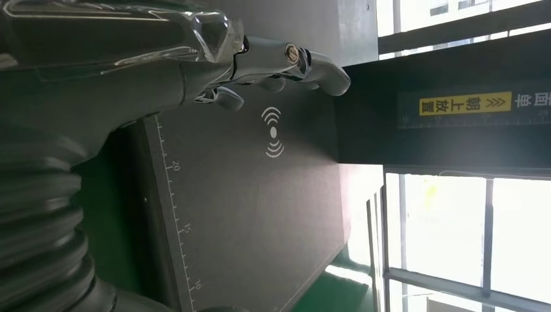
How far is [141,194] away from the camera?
19.3cm

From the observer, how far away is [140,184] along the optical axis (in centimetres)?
19.1

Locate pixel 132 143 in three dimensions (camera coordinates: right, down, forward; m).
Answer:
(-0.096, -0.010, 0.185)

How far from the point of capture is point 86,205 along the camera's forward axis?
6.77 inches

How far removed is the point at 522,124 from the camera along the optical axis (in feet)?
1.034

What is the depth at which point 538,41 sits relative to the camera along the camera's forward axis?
0.297 m

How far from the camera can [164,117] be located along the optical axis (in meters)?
0.197

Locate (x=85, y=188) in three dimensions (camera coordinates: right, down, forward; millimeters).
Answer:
(-119, 18, 172)

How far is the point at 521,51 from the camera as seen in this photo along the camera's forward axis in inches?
12.00

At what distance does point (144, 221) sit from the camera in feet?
0.650

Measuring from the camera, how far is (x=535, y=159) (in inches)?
12.38

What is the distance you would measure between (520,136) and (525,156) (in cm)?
2.4

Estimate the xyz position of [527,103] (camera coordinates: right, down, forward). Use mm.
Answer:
(280, -62, 310)
